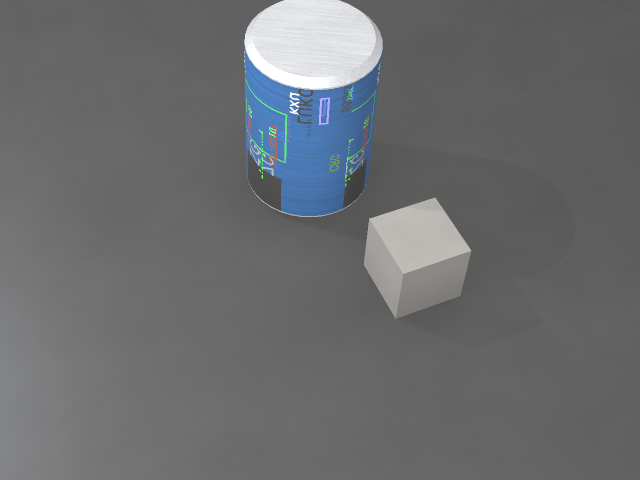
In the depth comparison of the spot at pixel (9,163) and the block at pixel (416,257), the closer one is the block at pixel (416,257).
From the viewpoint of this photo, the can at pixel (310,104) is 556 mm away.
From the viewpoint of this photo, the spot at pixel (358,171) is 616 mm away.
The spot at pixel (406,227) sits 577 mm from the camera.
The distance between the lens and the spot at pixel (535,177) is 660 mm.
